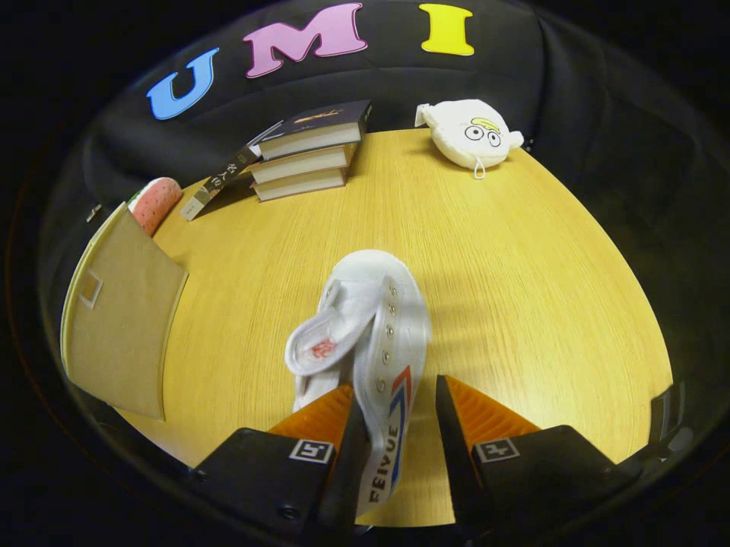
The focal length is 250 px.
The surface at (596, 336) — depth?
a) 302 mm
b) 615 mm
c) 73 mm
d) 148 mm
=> d
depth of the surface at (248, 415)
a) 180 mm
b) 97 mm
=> a
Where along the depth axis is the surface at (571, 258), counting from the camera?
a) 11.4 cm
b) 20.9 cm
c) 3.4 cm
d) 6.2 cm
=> b
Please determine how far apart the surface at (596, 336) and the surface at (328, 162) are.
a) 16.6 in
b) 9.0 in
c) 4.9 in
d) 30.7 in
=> a
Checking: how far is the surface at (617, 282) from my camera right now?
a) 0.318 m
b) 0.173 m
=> b
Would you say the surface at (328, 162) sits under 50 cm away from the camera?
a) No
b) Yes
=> b
